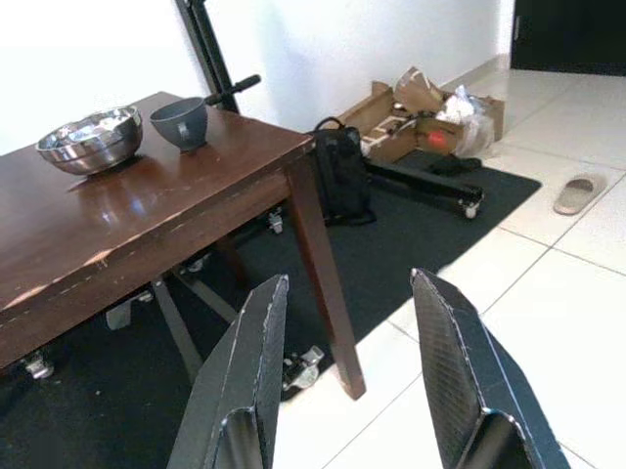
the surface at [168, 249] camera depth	50.1 centimetres
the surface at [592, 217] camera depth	118.9 centimetres
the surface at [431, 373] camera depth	9.3 centimetres
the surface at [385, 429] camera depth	87.0 centimetres
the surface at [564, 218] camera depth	121.3 centimetres
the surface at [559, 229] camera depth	118.2 centimetres
